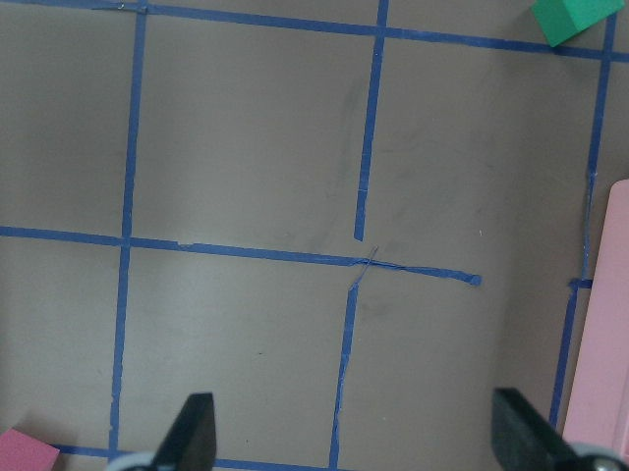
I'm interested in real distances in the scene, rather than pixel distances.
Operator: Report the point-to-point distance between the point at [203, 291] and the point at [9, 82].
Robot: 28.9 centimetres
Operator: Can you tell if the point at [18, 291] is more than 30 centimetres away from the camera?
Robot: Yes
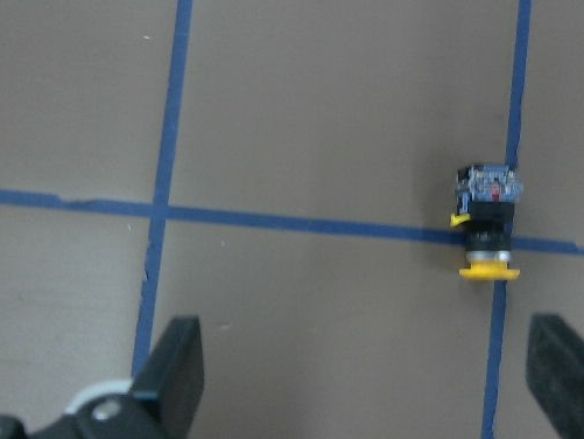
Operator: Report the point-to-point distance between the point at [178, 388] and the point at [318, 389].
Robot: 25.9 centimetres
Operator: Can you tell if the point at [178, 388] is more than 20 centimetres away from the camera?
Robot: No
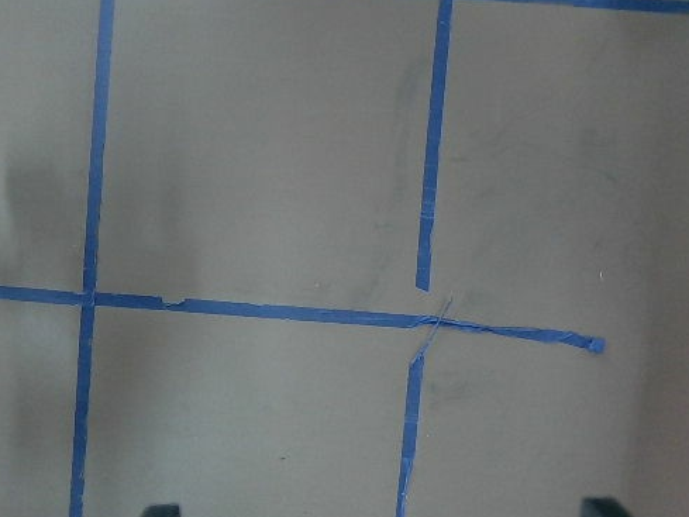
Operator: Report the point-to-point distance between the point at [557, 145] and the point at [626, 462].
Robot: 23.5 centimetres
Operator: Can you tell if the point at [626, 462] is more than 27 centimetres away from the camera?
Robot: Yes
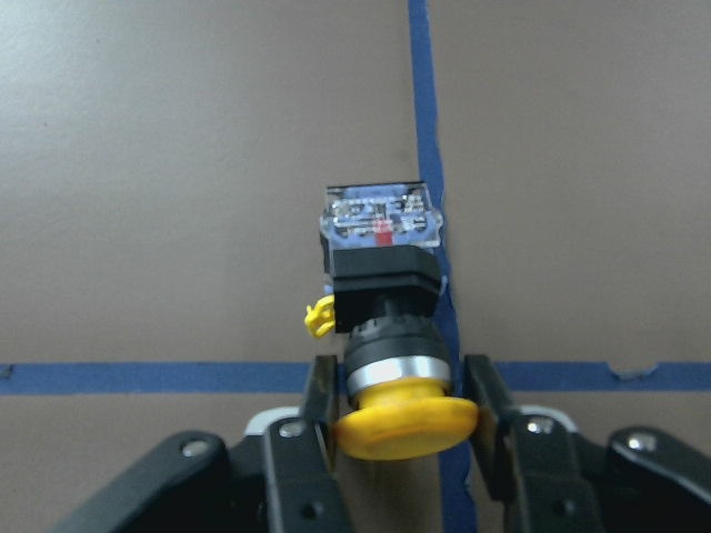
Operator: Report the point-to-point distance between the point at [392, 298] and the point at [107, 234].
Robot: 11.4 centimetres
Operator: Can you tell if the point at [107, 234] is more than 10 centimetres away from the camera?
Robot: Yes
